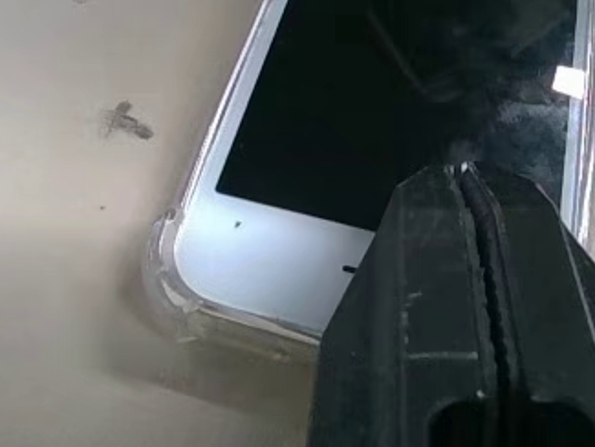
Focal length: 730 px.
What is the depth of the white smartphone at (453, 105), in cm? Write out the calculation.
Actual span ≈ 5.7 cm
Edge pixels: (240, 59), (592, 136)
Span in the image = sqrt((592 - 240)^2 + (136 - 59)^2) = 360 px
Distance from the camera = focal length * actual span / span in the image = 730 * 5.7 / 360 = 11.6 cm
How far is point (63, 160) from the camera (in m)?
0.10
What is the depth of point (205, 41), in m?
0.12
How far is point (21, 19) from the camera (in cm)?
11.6
